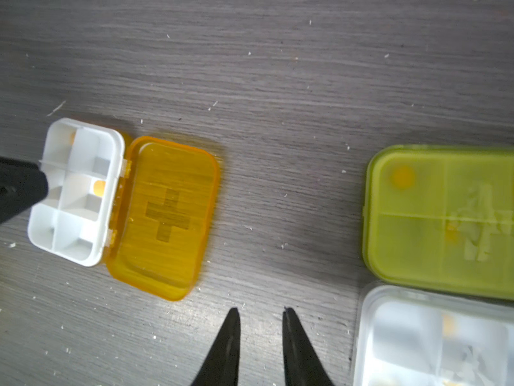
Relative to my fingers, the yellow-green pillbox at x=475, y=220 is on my right.
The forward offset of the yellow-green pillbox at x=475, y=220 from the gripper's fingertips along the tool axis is 3cm.
